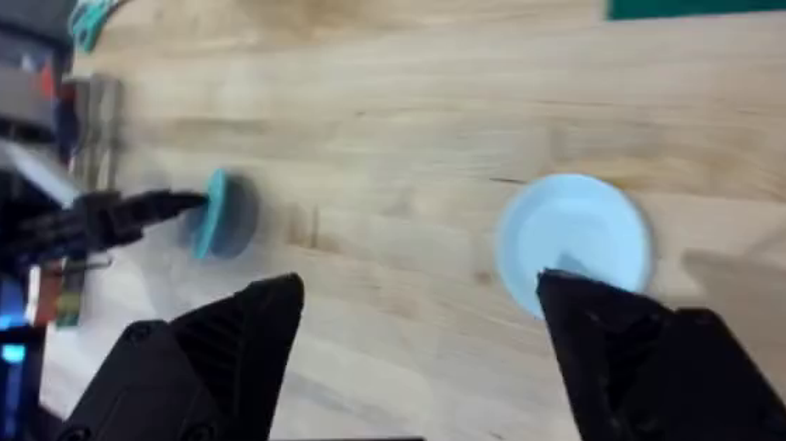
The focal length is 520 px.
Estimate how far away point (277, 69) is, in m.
0.58
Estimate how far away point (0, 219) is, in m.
0.57
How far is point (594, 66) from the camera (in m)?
0.39
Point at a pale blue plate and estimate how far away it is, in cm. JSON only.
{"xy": [571, 226], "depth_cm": 39.0}
